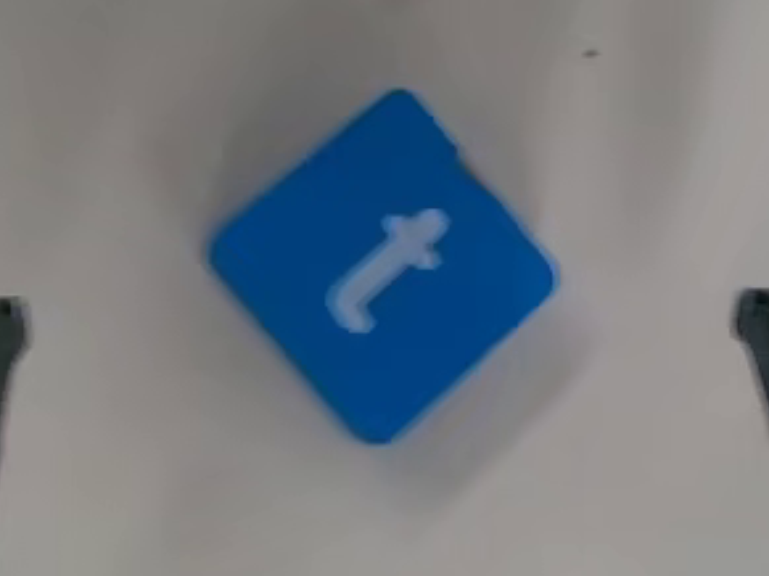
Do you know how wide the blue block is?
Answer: 0.032 m
